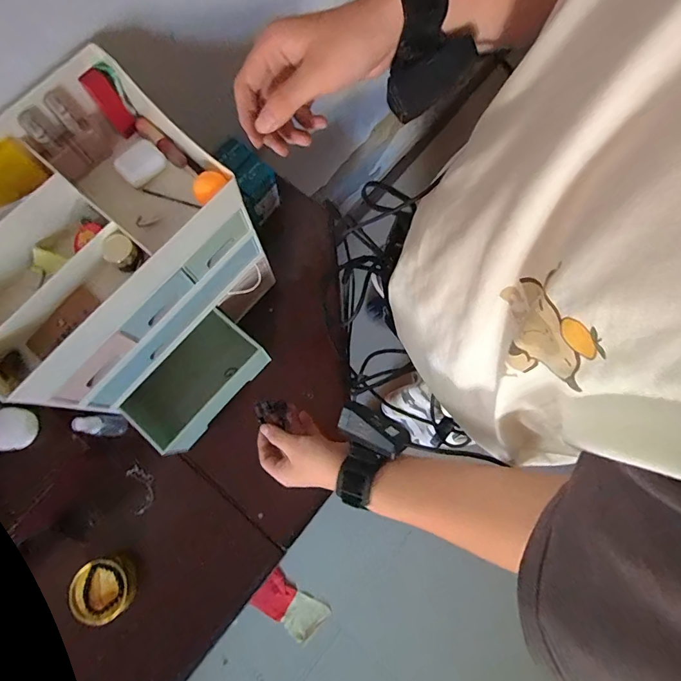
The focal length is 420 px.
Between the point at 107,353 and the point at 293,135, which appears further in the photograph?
the point at 107,353

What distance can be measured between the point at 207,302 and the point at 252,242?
0.107 metres

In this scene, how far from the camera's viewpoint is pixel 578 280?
0.199 metres

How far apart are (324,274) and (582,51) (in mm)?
571

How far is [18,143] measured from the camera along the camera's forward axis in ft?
1.413

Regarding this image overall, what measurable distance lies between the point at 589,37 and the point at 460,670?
1.461 m

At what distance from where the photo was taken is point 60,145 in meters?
0.458

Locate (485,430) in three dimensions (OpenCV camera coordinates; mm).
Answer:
(143, 89, 408)

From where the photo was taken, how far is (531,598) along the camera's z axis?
0.879ft

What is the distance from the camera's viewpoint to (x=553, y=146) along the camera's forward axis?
21.3 centimetres

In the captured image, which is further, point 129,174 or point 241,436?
point 241,436

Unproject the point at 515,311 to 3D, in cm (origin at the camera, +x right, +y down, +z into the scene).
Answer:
(12.7, -2.1, 30.3)

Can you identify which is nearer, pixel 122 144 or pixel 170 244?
pixel 170 244

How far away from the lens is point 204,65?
587 millimetres

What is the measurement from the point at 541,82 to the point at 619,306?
0.152 meters

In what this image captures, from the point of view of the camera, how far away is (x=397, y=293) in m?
0.455

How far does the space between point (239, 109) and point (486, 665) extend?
1.413 m

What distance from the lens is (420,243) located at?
396mm

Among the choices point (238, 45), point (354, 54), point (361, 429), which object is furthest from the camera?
point (238, 45)

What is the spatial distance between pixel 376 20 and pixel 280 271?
47.9 centimetres

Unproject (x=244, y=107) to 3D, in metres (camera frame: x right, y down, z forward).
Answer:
(-0.074, -0.179, 0.321)

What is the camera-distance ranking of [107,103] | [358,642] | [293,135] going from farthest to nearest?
[358,642] → [107,103] → [293,135]

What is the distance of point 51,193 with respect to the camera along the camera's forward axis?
42.8 cm
